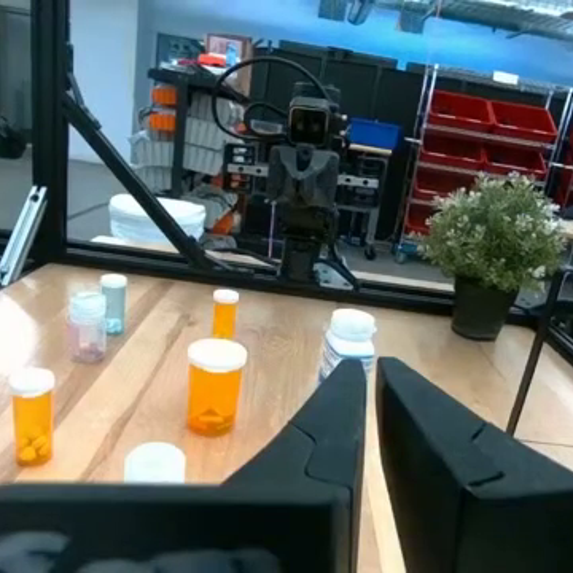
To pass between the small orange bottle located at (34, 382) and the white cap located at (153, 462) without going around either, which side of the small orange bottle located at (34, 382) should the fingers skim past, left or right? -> Right.
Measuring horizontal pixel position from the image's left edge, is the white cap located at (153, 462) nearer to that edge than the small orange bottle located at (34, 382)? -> No.
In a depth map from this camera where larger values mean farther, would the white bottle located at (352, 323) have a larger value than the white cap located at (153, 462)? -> Yes.
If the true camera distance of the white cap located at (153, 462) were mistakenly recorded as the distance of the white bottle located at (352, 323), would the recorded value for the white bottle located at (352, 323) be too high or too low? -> Too low.
